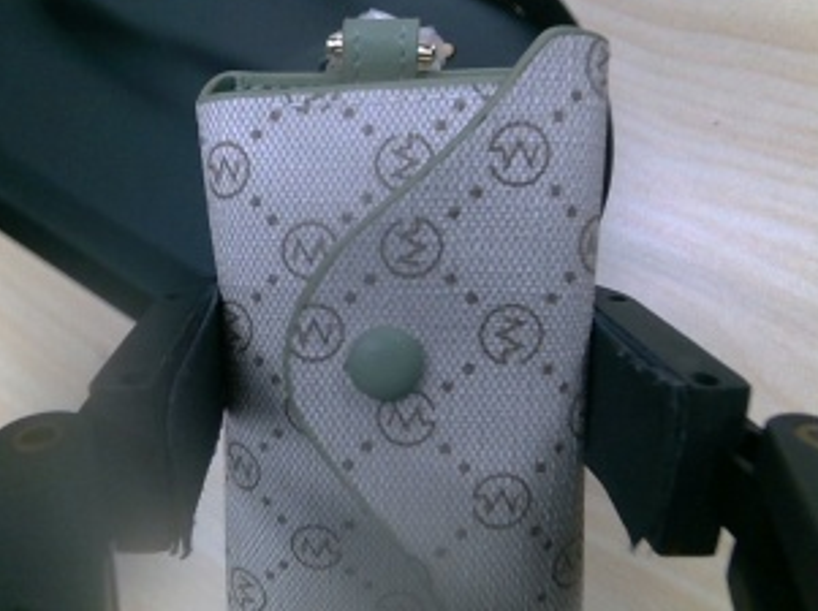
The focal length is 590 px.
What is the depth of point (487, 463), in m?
0.082
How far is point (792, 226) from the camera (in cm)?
16.8
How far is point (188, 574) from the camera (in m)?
0.221
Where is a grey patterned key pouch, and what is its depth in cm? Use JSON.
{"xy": [403, 180], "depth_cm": 7.9}
